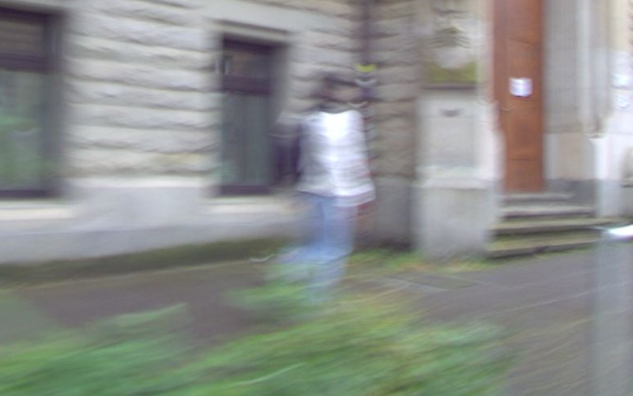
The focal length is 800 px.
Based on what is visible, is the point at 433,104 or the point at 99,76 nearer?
the point at 99,76

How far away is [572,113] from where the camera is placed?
1176 centimetres

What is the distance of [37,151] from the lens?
23.3 ft

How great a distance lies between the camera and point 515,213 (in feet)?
33.3

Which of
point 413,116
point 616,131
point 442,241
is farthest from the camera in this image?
point 616,131

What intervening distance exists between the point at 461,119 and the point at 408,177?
3.15 ft

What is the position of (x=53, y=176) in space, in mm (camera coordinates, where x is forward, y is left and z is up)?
(7151, 2416, 184)

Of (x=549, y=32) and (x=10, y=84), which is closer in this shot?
(x=10, y=84)

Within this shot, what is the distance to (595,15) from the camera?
11.6 metres

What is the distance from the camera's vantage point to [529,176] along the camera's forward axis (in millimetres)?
11534

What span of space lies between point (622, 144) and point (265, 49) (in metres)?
5.65

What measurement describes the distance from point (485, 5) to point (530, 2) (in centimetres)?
225

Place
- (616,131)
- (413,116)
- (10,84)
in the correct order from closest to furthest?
(10,84) < (413,116) < (616,131)

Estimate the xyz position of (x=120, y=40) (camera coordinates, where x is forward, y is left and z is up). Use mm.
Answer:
(7228, 1817, 1394)

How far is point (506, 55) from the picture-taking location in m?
11.1

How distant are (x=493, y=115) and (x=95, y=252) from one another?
16.2ft

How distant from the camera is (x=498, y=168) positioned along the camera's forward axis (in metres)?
9.70

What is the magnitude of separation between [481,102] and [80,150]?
4625 mm

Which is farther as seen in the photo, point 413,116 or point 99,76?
point 413,116

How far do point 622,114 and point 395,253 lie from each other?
5.12 metres

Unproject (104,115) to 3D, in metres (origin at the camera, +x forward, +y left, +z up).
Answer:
(7.10, 1.93, 0.71)

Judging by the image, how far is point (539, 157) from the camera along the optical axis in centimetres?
1177

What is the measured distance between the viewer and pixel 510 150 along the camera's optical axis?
11.2 m
